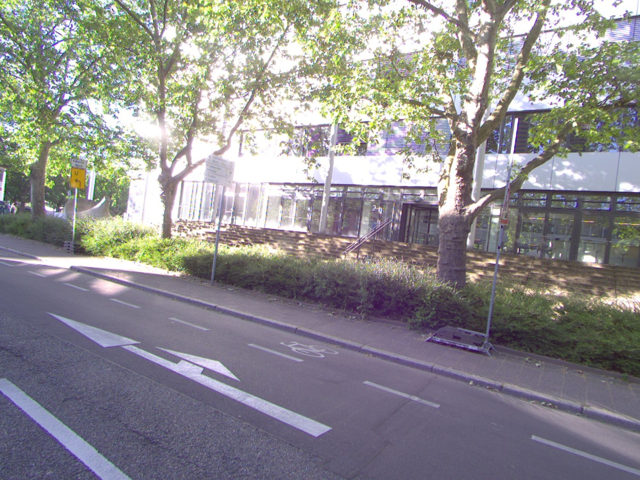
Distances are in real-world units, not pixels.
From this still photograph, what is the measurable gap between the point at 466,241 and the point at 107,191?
196 feet

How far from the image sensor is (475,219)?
28.2 feet

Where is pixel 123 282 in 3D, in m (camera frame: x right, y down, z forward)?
(-5.24, 1.09, 10.66)

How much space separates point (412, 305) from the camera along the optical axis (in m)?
8.29

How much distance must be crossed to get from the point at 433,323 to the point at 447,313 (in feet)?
1.14

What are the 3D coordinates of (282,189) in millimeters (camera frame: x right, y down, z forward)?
(-2582, -3355, 27405)

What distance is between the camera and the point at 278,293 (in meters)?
10.5

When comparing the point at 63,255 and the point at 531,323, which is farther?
the point at 63,255

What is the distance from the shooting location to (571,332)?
748 cm

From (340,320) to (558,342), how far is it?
4.23m

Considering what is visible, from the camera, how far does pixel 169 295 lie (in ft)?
31.5

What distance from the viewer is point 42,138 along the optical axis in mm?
17868

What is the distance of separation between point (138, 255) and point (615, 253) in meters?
21.9

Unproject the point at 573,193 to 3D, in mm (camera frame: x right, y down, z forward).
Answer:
(11687, -2060, 17986)

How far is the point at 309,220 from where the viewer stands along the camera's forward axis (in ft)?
85.4

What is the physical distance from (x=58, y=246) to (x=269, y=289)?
1161 centimetres

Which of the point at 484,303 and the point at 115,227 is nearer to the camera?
the point at 484,303

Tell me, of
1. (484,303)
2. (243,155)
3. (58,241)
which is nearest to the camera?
(484,303)

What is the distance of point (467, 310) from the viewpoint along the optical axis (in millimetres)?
7699

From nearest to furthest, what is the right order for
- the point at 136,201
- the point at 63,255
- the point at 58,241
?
the point at 63,255, the point at 58,241, the point at 136,201

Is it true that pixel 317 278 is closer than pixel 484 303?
No

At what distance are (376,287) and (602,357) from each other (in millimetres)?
4255

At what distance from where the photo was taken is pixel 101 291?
29.6 ft
